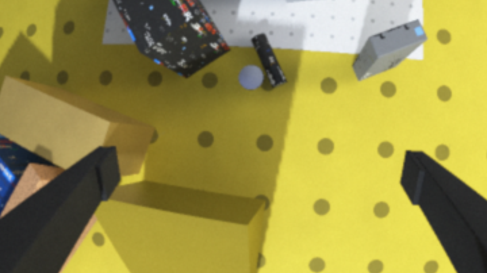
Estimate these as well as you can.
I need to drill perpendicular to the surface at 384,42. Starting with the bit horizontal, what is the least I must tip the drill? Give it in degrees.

Roughly 90 degrees

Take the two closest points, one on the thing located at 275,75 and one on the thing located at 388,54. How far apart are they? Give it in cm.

Roughly 6.1 cm

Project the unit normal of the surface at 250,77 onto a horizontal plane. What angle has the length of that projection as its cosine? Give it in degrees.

Roughly 90 degrees

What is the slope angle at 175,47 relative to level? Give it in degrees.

Roughly 90 degrees

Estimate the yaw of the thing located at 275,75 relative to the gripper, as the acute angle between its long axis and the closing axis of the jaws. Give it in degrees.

Roughly 65 degrees

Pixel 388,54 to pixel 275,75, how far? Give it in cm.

Roughly 11.8 cm

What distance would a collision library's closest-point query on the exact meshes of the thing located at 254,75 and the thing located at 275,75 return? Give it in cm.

Roughly 0.5 cm

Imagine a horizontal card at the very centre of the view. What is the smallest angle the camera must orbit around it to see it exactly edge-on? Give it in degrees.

Roughly 81 degrees

